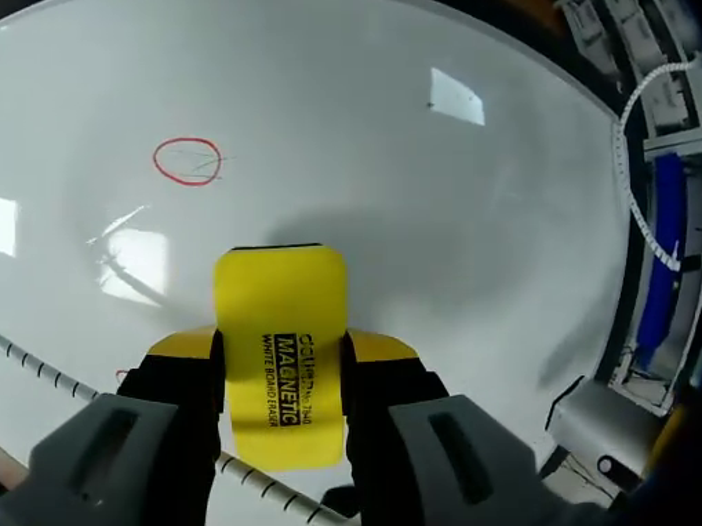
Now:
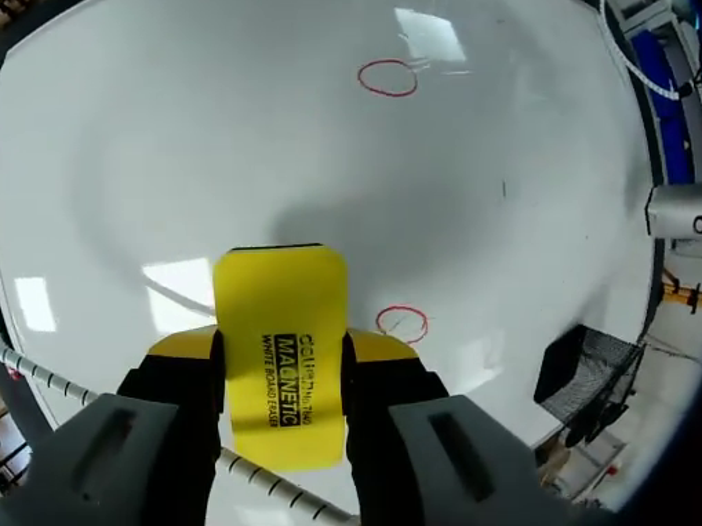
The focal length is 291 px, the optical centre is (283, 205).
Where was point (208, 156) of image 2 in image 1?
[36, 192]
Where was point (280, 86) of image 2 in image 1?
[90, 146]
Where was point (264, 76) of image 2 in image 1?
[84, 133]
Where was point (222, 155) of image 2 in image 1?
[43, 194]
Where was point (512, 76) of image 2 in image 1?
[393, 188]
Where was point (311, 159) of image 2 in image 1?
[90, 223]
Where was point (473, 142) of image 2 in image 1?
hidden
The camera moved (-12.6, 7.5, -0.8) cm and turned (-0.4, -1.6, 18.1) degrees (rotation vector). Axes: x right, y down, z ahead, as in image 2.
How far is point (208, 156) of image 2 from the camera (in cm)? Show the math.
Same point in image 1: (36, 192)
Lens distortion: too large to triangulate
Depth ≈ 17.0 cm
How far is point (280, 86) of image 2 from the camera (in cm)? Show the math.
Same point in image 1: (90, 146)
Lens distortion: too large to triangulate
Depth ≈ 17.0 cm
